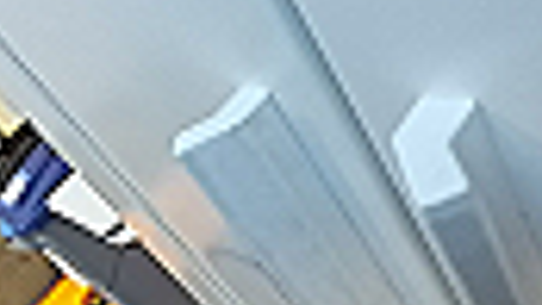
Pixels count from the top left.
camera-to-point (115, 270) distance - 149 centimetres
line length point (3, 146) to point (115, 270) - 64 centimetres
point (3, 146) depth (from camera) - 178 centimetres
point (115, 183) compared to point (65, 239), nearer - Point (115, 183)
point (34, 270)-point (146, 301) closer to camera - Point (146, 301)
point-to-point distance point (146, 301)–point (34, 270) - 109 centimetres
